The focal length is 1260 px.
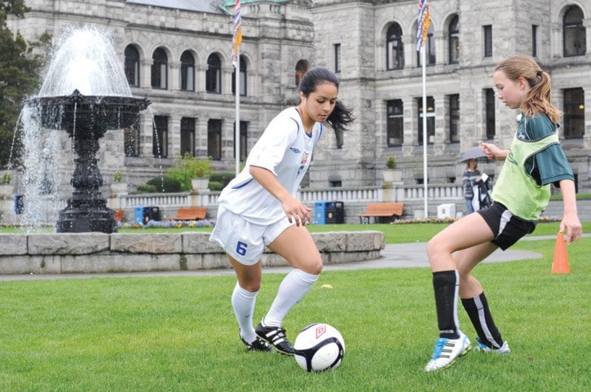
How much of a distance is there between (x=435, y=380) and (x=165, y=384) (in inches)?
68.2

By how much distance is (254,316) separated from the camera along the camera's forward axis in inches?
463

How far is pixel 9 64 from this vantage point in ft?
179

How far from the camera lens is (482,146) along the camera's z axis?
8.95 metres

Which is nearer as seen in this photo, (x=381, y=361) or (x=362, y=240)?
(x=381, y=361)

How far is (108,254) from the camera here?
18109mm

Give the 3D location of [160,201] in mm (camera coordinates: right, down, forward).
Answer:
(-5940, 252, 55719)

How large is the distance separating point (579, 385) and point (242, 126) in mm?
72041

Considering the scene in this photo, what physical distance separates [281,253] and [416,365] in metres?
1.23

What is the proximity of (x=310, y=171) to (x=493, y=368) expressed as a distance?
202 ft

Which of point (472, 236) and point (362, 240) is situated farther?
point (362, 240)

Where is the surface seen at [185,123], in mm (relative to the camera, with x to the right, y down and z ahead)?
(-6700, -4417, 76812)

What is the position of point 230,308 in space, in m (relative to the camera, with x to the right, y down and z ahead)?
(-0.65, 1.12, 12.54)

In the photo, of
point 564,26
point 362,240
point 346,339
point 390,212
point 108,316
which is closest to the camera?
point 346,339

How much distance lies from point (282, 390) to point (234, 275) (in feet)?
31.1

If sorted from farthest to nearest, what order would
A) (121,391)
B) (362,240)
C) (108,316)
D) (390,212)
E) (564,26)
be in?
(564,26) > (390,212) > (362,240) > (108,316) > (121,391)

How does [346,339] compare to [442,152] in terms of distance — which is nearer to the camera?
[346,339]

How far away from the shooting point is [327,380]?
8.09 metres

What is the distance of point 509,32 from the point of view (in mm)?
59219

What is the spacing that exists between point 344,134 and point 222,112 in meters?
11.9

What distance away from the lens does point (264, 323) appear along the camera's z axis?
9172 mm

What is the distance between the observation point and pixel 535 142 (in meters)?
8.30

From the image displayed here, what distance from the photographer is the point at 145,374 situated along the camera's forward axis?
852 centimetres
